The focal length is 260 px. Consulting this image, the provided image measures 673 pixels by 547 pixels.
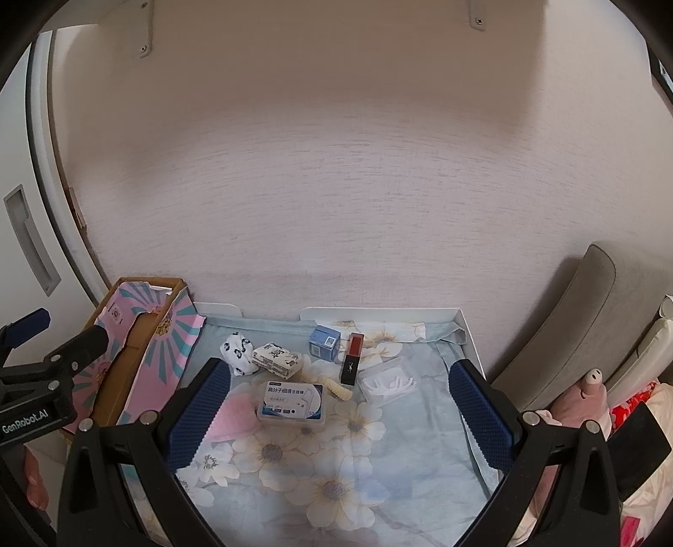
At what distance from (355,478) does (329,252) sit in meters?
0.299

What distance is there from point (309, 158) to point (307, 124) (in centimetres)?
4.3

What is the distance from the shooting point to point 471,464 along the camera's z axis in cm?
22.5

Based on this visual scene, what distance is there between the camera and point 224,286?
0.416 m

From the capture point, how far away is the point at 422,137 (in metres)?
0.264

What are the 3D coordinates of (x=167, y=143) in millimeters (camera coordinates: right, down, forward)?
(-228, -177, 268)

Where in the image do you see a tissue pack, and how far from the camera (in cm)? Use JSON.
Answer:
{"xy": [277, 359], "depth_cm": 34.7}

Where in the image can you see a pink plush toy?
(587, 388)

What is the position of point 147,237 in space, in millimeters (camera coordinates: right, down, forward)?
(-322, -64, 360)

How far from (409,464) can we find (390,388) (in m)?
0.107

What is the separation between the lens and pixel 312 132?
272mm

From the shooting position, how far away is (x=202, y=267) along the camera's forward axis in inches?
15.61

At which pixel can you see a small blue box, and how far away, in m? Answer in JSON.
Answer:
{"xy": [324, 342], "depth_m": 0.358}

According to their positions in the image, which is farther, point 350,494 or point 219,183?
point 219,183

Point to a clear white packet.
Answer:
(386, 384)

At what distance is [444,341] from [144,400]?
0.426 meters

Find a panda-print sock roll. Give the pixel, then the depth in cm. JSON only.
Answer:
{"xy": [238, 347], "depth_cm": 35.3}

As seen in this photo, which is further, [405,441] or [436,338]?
[436,338]

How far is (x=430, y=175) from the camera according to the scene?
294 millimetres

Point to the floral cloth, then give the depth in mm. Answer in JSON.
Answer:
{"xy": [337, 472], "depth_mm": 231}

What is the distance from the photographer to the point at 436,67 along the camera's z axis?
0.209 metres

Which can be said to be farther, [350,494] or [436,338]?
[436,338]

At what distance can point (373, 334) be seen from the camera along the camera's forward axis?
0.387 meters
